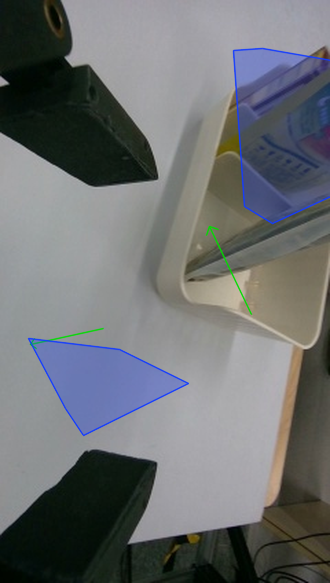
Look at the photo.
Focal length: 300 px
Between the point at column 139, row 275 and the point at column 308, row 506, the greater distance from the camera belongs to the point at column 308, row 506.
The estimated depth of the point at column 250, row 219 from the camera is 35.1 cm.
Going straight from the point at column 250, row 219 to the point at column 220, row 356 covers 16.3 cm.
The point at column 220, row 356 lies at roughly 33.0 cm from the camera.
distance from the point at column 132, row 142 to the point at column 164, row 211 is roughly 21.7 cm
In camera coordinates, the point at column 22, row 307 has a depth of 21.3 cm.
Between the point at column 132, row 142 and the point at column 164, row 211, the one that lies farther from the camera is the point at column 164, row 211.
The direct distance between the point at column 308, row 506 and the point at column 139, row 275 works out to 178.1 cm.
